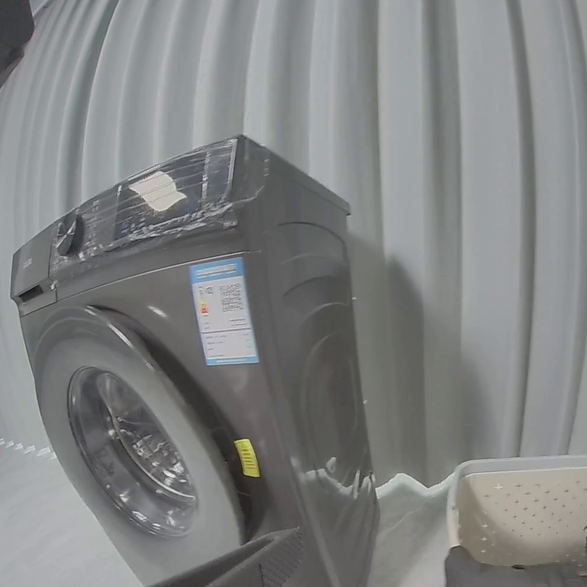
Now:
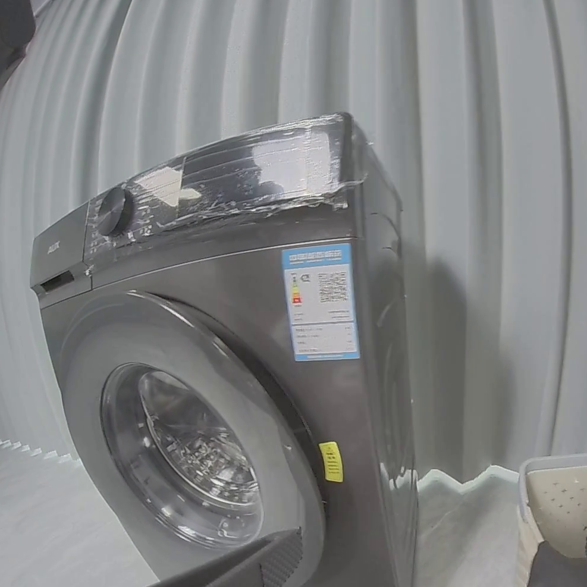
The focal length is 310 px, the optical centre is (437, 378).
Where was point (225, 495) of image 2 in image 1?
[175, 486]
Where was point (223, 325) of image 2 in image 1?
[152, 334]
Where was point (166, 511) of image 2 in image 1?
[123, 497]
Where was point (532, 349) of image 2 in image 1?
[492, 349]
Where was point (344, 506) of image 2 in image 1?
[263, 499]
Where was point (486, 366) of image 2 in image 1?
[446, 366]
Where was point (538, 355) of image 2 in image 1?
[498, 355]
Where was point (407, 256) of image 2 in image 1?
[357, 258]
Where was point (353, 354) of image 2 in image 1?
[253, 358]
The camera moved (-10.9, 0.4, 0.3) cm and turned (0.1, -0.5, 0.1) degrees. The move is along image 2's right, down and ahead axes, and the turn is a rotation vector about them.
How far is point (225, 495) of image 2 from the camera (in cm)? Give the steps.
Match in image 1: (175, 486)
Lens distortion: too large to triangulate
Depth ≈ 46.2 cm
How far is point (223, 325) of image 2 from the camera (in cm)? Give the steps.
Match in image 1: (152, 334)
Lens distortion: too large to triangulate
Depth ≈ 28.4 cm
